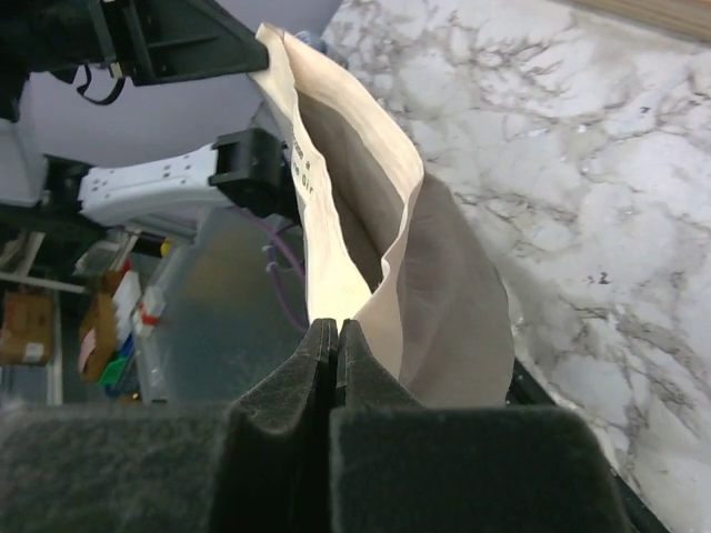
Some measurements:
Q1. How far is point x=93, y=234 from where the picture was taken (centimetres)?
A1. 56.9

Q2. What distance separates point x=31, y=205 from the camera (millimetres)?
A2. 518

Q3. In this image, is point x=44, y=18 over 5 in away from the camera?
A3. Yes.

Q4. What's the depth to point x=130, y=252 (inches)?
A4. 92.6

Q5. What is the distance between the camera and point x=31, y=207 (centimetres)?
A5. 51.9

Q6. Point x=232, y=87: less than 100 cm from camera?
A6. Yes.

